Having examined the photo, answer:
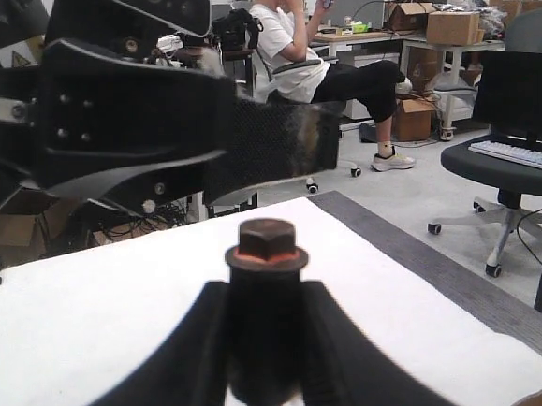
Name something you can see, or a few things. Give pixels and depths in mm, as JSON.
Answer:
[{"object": "dark sleeve", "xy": [264, 358], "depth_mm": 108}, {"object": "copper bolt", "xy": [266, 243], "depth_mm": 107}]

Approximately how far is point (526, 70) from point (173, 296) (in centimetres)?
166.5

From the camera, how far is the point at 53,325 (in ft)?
1.84

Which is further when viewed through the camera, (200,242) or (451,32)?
(451,32)

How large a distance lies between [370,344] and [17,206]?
81.81 inches

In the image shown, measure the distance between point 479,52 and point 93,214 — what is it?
264.0 centimetres

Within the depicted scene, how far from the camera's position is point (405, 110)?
293.7cm

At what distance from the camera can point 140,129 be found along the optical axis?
150 mm

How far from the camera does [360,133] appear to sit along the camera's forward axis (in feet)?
10.62

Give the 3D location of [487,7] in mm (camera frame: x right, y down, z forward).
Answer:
(1399, -1270, 2997)

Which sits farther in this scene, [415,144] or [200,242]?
[415,144]

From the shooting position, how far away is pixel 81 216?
1.92m

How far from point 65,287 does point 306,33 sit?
6.423 ft

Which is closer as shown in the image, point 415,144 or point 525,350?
point 525,350

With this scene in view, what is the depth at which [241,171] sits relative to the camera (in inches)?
7.58

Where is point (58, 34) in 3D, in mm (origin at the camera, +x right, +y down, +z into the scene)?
(-90, -71, 193)

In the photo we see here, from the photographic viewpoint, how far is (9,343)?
0.53 meters

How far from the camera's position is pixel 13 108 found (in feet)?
0.52
